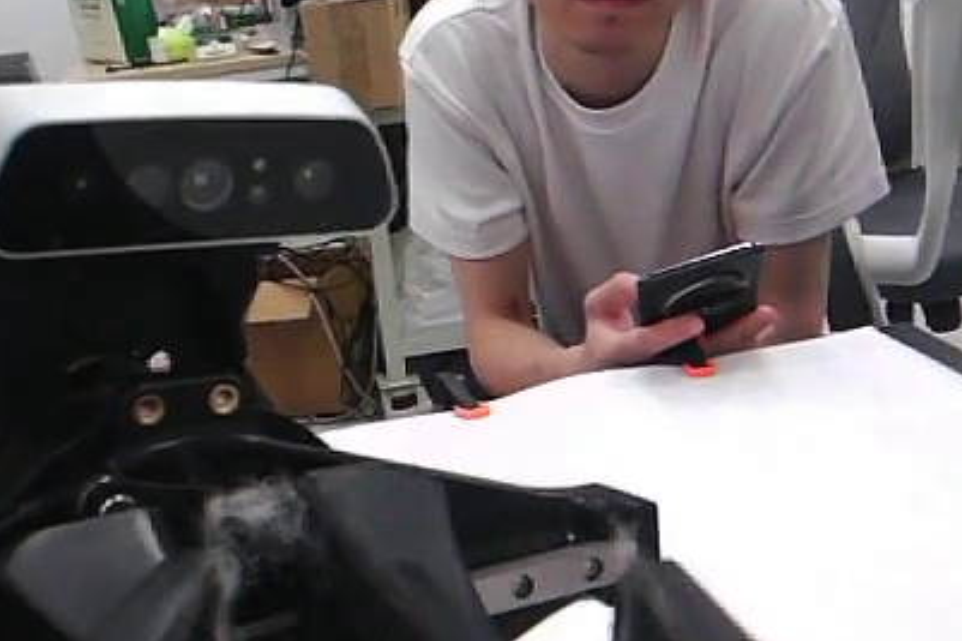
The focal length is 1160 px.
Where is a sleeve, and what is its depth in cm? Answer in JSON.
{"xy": [809, 171], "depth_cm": 93.4}
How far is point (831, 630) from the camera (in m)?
0.456
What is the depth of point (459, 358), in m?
2.136
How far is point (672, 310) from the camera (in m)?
0.688
